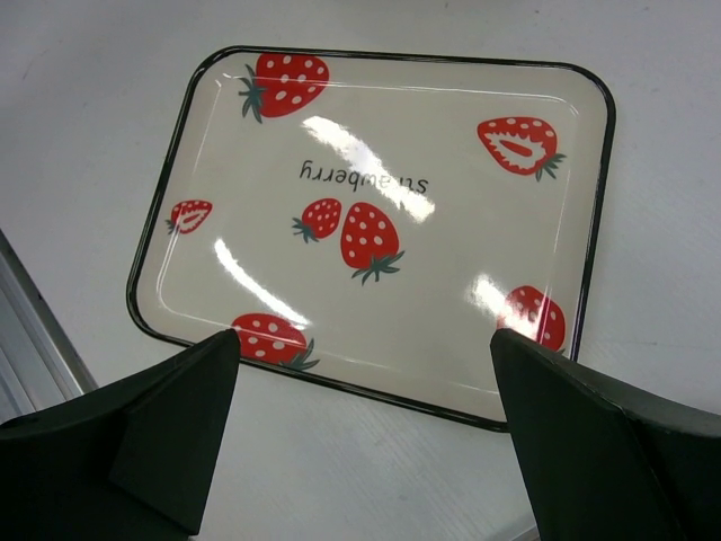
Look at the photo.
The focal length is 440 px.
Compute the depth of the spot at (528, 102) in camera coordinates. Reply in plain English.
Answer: The spot at (528, 102) appears at a camera distance of 33.4 centimeters.
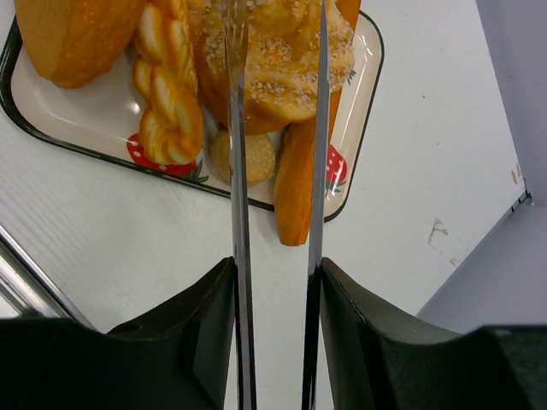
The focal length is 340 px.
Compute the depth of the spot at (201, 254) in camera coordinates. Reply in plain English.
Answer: The spot at (201, 254) appears at a camera distance of 35.5 centimeters.
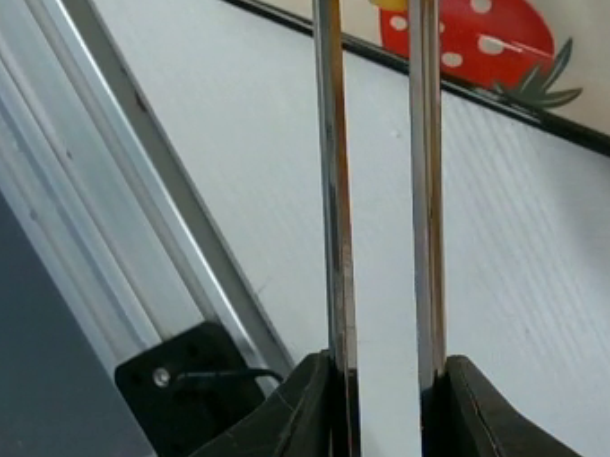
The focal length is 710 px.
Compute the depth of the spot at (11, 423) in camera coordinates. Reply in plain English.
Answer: The spot at (11, 423) appears at a camera distance of 41.8 centimeters.
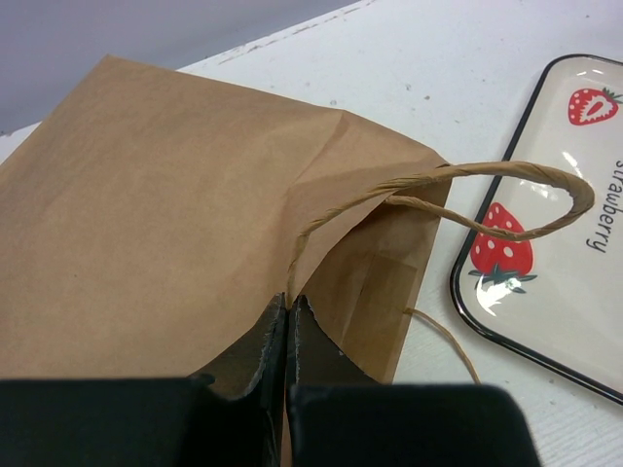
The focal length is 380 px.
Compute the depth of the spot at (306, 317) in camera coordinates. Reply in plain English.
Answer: The spot at (306, 317) appears at a camera distance of 11.5 centimeters.
